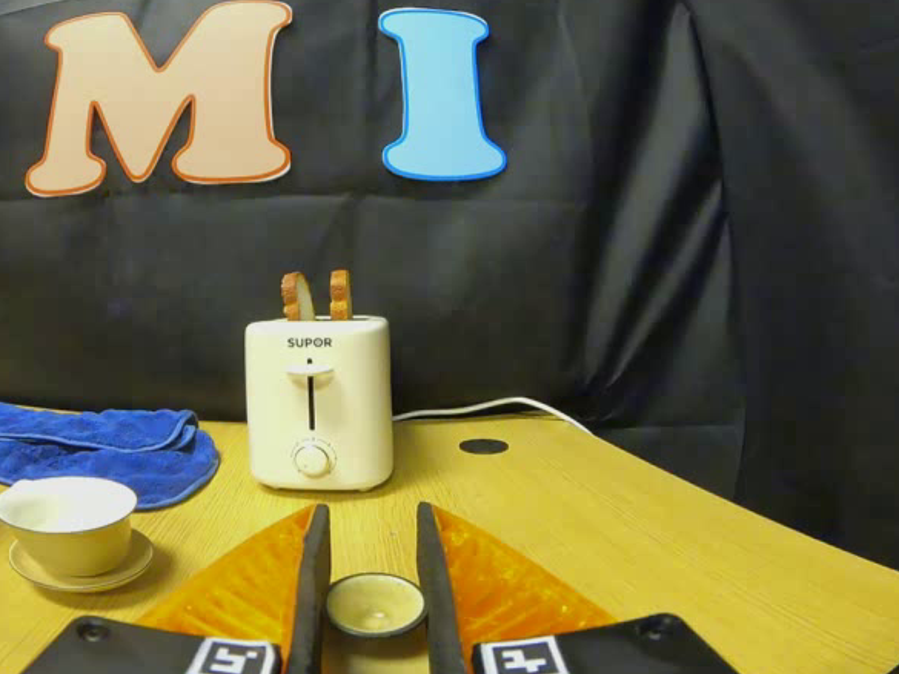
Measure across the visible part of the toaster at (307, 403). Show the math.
Real span: about 12.9 cm
Edge pixels: (246, 406), (390, 401)
Span in the image = sqrt((390 - 246)^2 + (406 - 401)^2) = 144 px
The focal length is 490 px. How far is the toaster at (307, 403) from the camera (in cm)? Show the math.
Distance from the camera = focal length * real span / span in the image = 490 * 12.9 / 144 = 43.9 cm
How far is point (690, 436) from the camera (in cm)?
61.5
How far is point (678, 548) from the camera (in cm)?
24.4
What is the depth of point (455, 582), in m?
0.095
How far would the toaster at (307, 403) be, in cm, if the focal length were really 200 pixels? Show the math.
Distance from the camera = focal length * real span / span in the image = 200 * 12.9 / 144 = 17.9 cm
